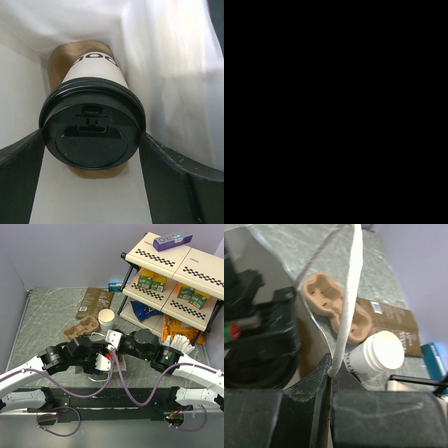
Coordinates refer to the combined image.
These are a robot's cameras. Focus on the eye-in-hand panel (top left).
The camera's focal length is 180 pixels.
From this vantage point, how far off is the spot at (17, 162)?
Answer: 9.1cm
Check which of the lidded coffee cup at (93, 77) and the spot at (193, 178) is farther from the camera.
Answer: The lidded coffee cup at (93, 77)
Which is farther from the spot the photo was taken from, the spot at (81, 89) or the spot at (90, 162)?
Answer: The spot at (90, 162)
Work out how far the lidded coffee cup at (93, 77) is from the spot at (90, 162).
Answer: 7.4cm
